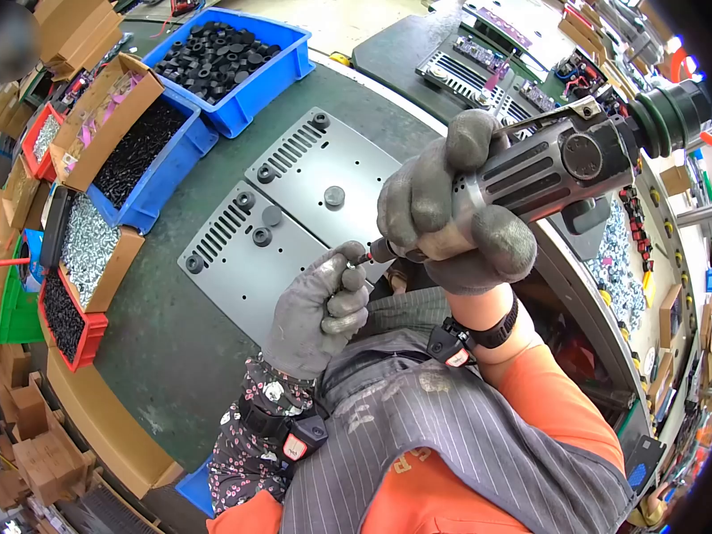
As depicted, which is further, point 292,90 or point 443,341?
point 292,90

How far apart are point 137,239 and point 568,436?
22.79 inches

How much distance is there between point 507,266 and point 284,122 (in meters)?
0.38

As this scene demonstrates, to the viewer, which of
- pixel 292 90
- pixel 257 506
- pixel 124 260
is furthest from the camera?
pixel 292 90

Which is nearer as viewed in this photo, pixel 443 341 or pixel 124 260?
pixel 443 341

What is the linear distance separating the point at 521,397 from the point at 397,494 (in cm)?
15.6

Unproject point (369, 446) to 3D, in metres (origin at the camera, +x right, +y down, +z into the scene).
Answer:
(0.017, 0.168, 0.217)

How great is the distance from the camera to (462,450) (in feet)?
0.61

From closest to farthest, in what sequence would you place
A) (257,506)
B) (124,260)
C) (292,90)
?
1. (257,506)
2. (124,260)
3. (292,90)

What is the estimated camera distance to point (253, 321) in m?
0.32

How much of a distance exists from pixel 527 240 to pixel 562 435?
191 mm

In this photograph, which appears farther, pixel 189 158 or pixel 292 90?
pixel 292 90

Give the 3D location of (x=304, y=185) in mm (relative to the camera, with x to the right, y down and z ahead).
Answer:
(-65, -107, 341)

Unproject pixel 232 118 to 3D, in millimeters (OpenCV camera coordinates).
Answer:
(-175, -222, 330)

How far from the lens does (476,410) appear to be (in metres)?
0.23

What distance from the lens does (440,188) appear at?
12.1cm

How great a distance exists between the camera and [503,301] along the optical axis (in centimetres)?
23.6

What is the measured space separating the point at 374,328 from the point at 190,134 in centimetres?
46.9

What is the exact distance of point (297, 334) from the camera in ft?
0.73

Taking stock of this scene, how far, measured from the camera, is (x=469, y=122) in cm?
10.8

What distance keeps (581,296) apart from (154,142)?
82.0 cm

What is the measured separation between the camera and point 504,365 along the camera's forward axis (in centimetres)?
26.8

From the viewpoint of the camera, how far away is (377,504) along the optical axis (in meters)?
0.16
